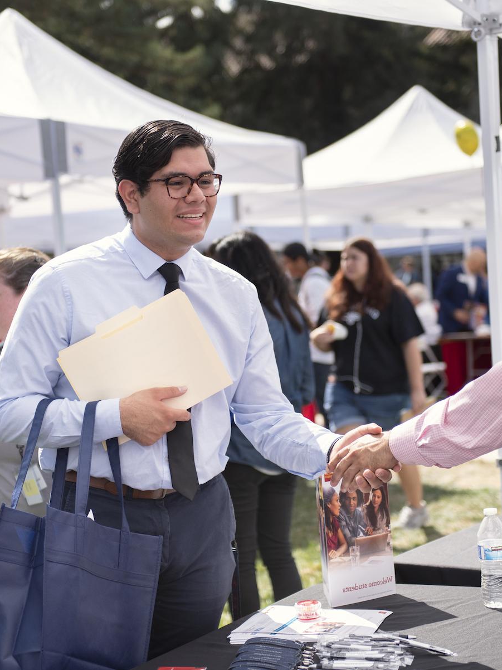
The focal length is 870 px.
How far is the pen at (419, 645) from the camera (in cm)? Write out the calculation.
Opposite edges: (375, 634), (456, 655)
Actual size across the view ≈ 17.9 cm
Size in pixels = sqrt((456 - 375)^2 + (655 - 634)^2) = 84 px
Distance = focal length * actual size / size in pixels = 870 * 17.9 / 84 = 185.4 cm
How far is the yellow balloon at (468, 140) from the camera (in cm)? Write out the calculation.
Opposite edges: (463, 120), (470, 156)
Actual size across the view ≈ 27.5 cm
Size in pixels = sqrt((470 - 463)^2 + (156 - 120)^2) = 37 px
Distance = focal length * actual size / size in pixels = 870 * 27.5 / 37 = 646.6 cm
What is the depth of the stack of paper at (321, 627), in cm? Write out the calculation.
Opposite edges: (240, 625), (384, 619)
Actual size across the view ≈ 34.1 cm
Size in pixels = sqrt((384 - 240)^2 + (625 - 619)^2) = 144 px
Distance = focal length * actual size / size in pixels = 870 * 34.1 / 144 = 206.0 cm
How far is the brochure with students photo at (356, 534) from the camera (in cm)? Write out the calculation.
Opposite edges: (325, 476), (335, 606)
Actual size across the view ≈ 34.2 cm
Size in pixels = sqrt((335 - 325)^2 + (606 - 476)^2) = 130 px
Distance = focal length * actual size / size in pixels = 870 * 34.2 / 130 = 228.9 cm
